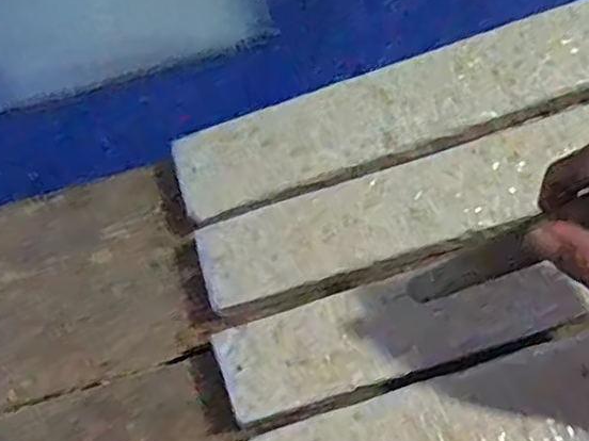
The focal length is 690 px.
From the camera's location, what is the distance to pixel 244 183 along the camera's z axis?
498 millimetres

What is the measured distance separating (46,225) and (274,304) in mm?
215

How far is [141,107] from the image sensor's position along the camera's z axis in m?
0.71

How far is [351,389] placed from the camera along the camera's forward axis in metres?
0.43

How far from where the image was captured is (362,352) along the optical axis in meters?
0.44

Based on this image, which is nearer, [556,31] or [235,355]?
[235,355]

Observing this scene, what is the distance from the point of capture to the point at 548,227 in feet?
1.01

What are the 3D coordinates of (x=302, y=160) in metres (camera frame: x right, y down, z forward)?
(0.007, -0.042, 0.501)

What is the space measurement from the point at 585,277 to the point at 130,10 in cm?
59.3

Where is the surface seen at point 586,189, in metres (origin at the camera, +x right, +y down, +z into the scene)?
(0.131, -0.014, 0.304)

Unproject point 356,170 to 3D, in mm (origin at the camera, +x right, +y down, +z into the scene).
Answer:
(45, -34, 496)

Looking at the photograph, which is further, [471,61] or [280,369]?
[471,61]

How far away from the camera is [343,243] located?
47.4cm

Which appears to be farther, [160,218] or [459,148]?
[160,218]

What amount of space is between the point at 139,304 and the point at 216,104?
23.6 centimetres

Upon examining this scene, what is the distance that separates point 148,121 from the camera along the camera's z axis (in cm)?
69.6

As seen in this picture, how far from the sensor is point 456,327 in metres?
0.43

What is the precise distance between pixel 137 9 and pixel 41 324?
0.38 meters

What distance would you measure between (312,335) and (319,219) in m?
0.08

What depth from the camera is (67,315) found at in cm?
52.3

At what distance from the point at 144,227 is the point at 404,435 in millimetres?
255
